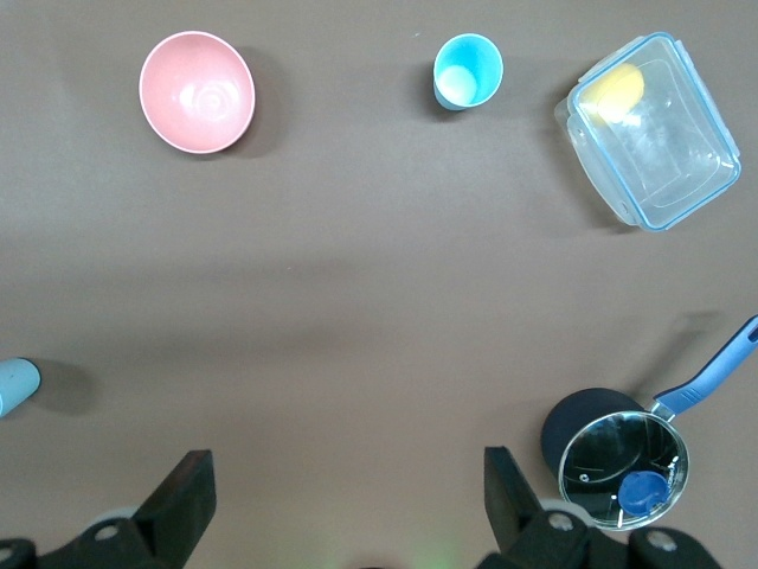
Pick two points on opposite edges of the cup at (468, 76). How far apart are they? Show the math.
Physical size ≈ 8.6 cm
Edge pixels: (468, 33), (468, 107)
Size in the image = 107 - 33 = 74 px
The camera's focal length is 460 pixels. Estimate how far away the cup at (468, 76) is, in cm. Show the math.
Distance = focal length × physical size / size in the image = 460 × 8.6 / 74 = 53.5 cm
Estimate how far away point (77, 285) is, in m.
0.620
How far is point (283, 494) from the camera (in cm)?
68.3
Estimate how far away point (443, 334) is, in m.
0.637
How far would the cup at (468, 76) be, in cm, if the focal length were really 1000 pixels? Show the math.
Distance = focal length × physical size / size in the image = 1000 × 8.6 / 74 = 116.2 cm
